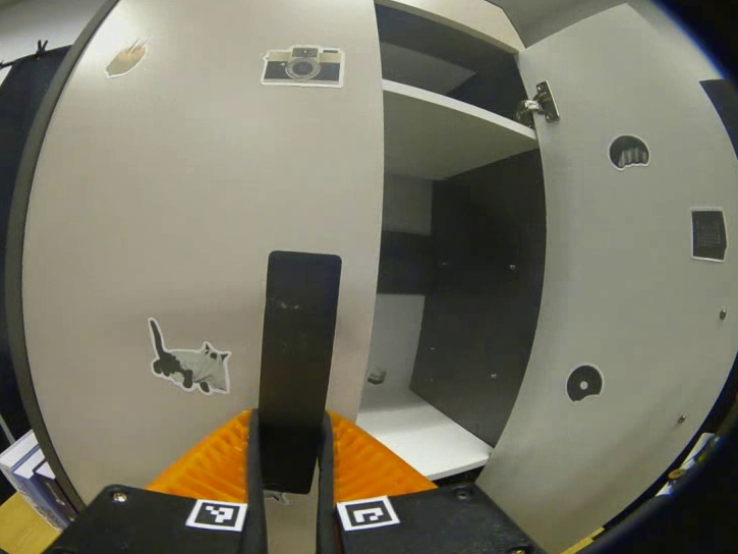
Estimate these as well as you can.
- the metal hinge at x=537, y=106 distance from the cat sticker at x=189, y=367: 45.2 centimeters.
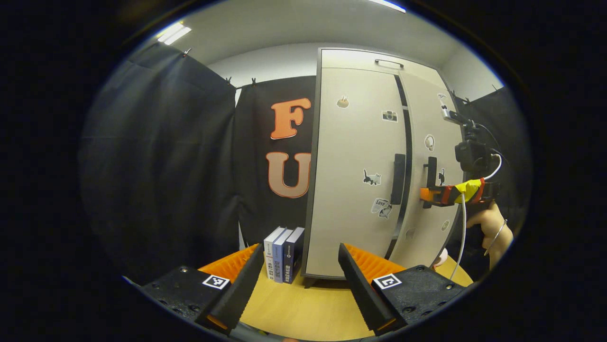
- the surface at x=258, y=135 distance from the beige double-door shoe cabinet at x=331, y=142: 72.7 centimeters.
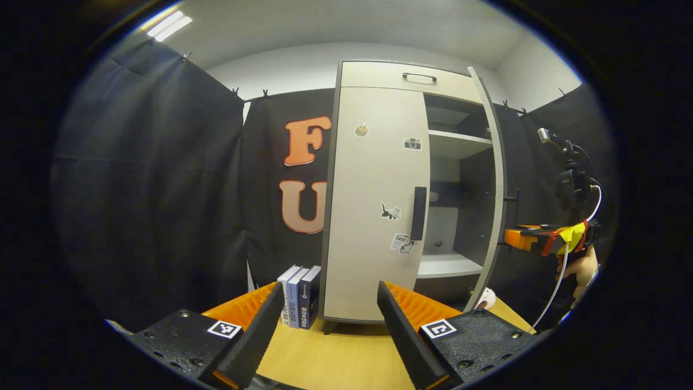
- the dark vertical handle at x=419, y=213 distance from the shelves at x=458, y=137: 29.2 centimeters.
